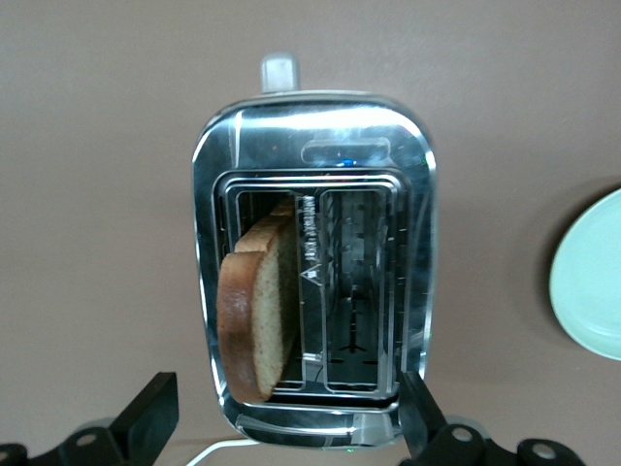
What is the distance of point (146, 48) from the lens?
384 millimetres

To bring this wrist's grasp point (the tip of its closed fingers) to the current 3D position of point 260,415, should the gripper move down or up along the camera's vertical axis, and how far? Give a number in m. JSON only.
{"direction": "down", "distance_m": 0.066}

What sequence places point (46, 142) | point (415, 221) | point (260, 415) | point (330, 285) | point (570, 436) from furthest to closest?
point (570, 436) → point (46, 142) → point (260, 415) → point (330, 285) → point (415, 221)

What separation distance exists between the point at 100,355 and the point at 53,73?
0.346m

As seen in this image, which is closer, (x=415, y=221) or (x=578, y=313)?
(x=415, y=221)

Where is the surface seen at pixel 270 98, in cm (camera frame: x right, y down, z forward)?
(-2.5, -7.9, 21.5)

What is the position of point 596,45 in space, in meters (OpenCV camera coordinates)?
(0.260, -0.177, 0.344)

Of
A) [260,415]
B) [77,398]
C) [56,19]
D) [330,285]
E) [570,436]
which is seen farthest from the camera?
[77,398]

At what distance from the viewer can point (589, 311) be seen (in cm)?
40.2

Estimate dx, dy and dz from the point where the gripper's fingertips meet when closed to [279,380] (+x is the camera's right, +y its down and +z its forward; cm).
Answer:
(-1.3, 3.8, 9.9)

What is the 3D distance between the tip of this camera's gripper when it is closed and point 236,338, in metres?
0.049

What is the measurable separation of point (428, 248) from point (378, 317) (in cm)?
5.7

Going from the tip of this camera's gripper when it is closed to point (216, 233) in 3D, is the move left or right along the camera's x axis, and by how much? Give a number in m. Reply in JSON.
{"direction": "left", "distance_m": 0.051}

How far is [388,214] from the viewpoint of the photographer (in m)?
0.223

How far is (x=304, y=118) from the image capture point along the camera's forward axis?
21.1cm

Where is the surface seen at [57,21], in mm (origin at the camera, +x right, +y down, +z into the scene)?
(-265, -223, 386)

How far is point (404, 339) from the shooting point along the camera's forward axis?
9.61 inches

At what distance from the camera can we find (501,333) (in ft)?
1.404

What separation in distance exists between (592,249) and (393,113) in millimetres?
313

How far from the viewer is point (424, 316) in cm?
23.9

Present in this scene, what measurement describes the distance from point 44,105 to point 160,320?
278 millimetres

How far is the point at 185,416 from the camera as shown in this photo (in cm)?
50.7

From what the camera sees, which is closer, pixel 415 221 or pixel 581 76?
pixel 415 221

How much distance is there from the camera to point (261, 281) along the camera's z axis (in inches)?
8.48

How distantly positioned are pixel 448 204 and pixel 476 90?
11.4 cm

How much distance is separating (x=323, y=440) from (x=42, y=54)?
0.469 m

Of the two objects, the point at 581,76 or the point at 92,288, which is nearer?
the point at 581,76
